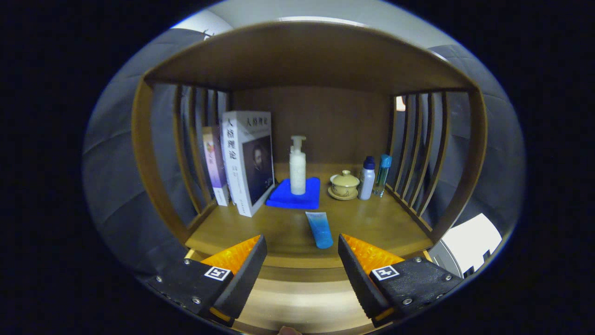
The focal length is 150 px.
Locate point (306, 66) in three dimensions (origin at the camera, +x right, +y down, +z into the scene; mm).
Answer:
(8, -230, 216)

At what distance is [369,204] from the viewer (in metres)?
0.39

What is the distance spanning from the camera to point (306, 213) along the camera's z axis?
1.148 feet

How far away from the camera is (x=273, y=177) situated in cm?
45.7

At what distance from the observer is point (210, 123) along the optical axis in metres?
0.32

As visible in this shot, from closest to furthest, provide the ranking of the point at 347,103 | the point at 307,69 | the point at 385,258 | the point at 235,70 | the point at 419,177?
the point at 385,258
the point at 235,70
the point at 307,69
the point at 419,177
the point at 347,103

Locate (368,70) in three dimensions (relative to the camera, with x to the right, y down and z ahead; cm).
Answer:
(12.4, -22.1, 19.7)

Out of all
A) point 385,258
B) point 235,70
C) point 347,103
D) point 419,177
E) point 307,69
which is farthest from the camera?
point 347,103

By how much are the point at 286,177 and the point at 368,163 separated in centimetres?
27.1

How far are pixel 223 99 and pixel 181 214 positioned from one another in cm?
78.3

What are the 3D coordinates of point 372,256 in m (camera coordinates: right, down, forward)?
(0.055, 0.075, 0.094)

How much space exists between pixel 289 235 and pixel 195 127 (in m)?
0.33

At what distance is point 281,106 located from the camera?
0.42m

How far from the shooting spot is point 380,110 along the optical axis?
40.6cm

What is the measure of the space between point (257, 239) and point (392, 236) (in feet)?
0.92

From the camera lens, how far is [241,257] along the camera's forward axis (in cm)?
9.8

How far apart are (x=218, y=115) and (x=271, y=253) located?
412 millimetres

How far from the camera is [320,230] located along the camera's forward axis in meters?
0.27

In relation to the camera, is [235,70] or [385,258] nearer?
[385,258]

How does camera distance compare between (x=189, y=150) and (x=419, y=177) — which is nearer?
(x=189, y=150)

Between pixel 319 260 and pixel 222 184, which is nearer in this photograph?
pixel 319 260

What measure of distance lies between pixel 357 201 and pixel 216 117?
47.5cm

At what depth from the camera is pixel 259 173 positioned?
1.184 ft
